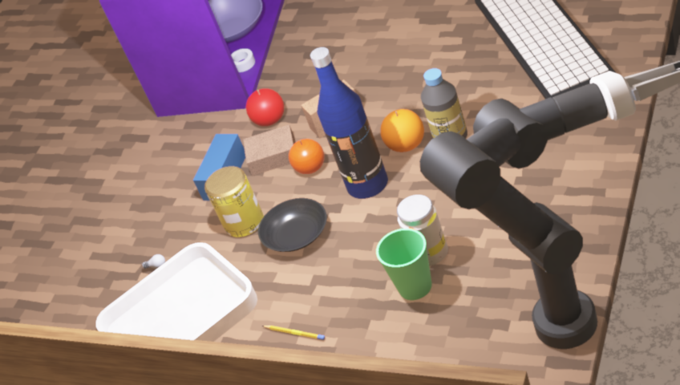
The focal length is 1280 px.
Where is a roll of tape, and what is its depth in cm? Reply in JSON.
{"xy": [246, 62], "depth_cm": 254.6}
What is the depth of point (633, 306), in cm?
309.5
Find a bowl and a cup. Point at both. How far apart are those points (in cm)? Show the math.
Bowl: at (292, 224), depth ≈ 222.3 cm
Cup: at (406, 262), depth ≈ 205.2 cm
Gap in the image plane ≈ 19.7 cm
Depth gap = 222.3 - 205.2 = 17.1 cm
Straight-line distance = √(gap in the image plane² + depth gap²) = √(19.7² + 17.1²) = 26.1 cm
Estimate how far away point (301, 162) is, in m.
2.270
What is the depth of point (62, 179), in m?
2.495
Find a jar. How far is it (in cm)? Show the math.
Pixel: (425, 224)
Edge pixels: (410, 196), (433, 264)
Span in the image = √((433 - 410)² + (264 - 196)²) = 72 px
Actual span ≈ 12.1 cm
Depth = focal length · actual span / span in the image = 1280 · 12.1 / 72 = 215.1 cm
